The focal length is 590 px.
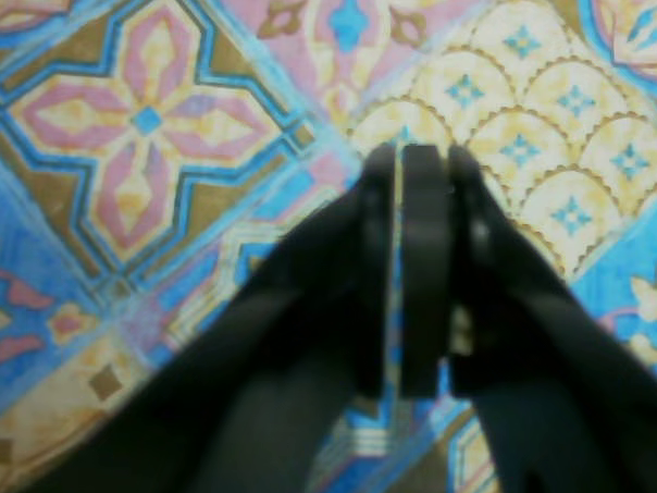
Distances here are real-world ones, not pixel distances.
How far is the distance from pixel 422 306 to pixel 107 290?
130 mm

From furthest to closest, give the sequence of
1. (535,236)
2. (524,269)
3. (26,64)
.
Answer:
1. (26,64)
2. (535,236)
3. (524,269)

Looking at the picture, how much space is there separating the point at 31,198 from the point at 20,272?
0.077 feet

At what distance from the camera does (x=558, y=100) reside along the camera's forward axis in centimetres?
19.2

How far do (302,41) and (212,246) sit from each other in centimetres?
7.6

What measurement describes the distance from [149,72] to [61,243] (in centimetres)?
6.2

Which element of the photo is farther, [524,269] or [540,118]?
[540,118]

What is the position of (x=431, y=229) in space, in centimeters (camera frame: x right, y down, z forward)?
(1.6, -0.3, 9.2)

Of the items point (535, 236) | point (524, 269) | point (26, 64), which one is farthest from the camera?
point (26, 64)

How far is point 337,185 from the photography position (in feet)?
0.636

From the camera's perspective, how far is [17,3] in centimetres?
21.2

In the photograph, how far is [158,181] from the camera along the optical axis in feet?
0.653

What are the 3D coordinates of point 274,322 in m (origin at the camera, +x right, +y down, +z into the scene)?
(-0.006, 0.009, 0.077)

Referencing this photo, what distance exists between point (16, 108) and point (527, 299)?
18.9 centimetres

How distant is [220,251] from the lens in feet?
0.634

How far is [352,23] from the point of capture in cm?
20.3

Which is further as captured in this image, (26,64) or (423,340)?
(26,64)

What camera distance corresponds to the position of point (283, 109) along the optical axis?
20.0 centimetres

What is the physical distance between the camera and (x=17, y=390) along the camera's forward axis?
0.629 ft

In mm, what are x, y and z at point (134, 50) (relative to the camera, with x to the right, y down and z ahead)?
(-64, -66, 207)

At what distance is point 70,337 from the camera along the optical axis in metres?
0.193

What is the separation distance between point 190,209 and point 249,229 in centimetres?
2.0
